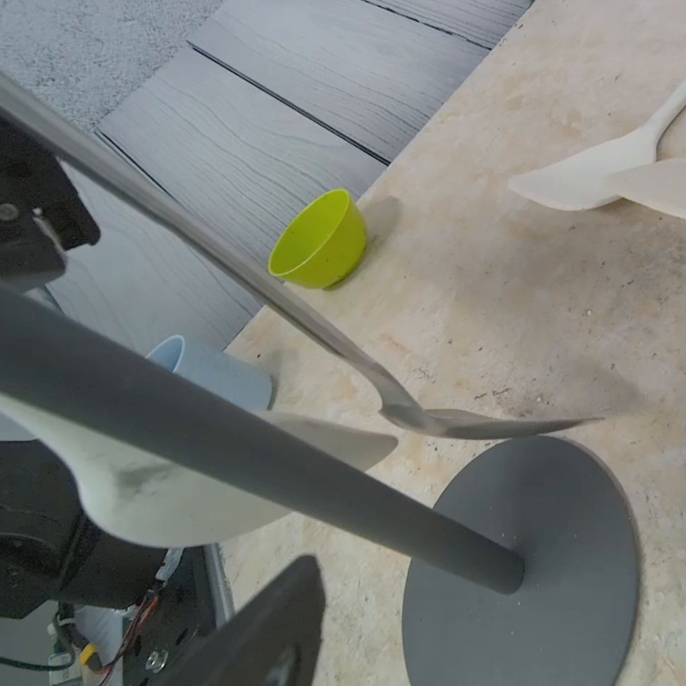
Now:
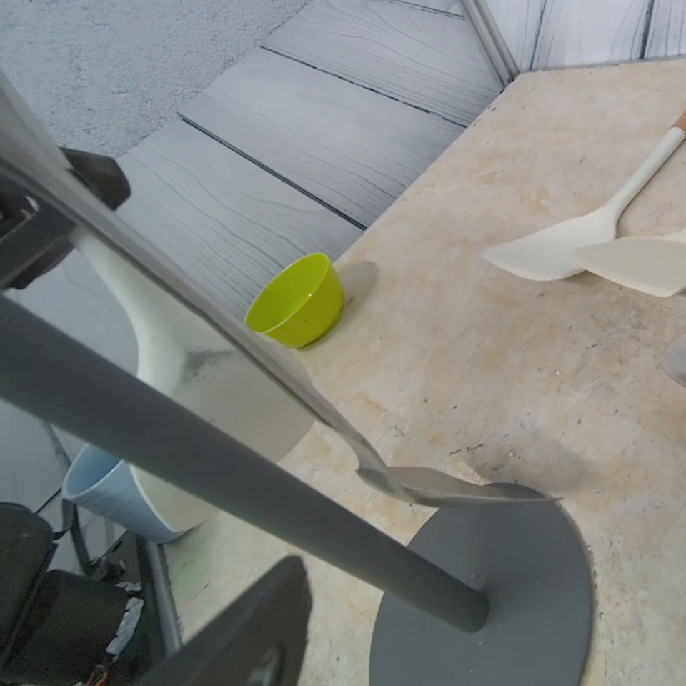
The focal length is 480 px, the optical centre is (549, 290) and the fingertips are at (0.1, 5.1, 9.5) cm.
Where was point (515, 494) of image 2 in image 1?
[543, 444]
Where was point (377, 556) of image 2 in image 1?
[399, 520]
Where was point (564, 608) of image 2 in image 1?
[605, 566]
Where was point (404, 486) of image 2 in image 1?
[434, 417]
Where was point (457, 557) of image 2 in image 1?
[487, 515]
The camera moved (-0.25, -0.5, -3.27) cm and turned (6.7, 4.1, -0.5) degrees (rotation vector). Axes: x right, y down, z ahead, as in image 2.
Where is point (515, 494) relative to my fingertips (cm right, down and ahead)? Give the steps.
In image 1: (543, 444)
Lens distortion: small, but non-square pixels can throw off triangulation
Estimated depth ≈ 30.0 cm
Right of the camera ≈ -2.1 cm
Down from the camera ≈ 11.9 cm
Offset = (right, down, depth) - fingertips = (-2.1, 11.9, 30.0) - (0.1, 5.1, 9.5) = (-2.2, 6.8, 20.5) cm
Between the fingers? no
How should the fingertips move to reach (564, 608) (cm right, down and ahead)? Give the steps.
In image 1: (605, 566)
Lens distortion: small, but non-square pixels can throw off triangulation
Estimated depth ≈ 24.7 cm
Right of the camera ≈ 0.8 cm
Down from the camera ≈ 15.2 cm
Offset = (right, down, depth) - fingertips = (0.8, 15.2, 24.7) - (0.1, 5.1, 9.5) = (0.7, 10.1, 15.2) cm
Between the fingers? no
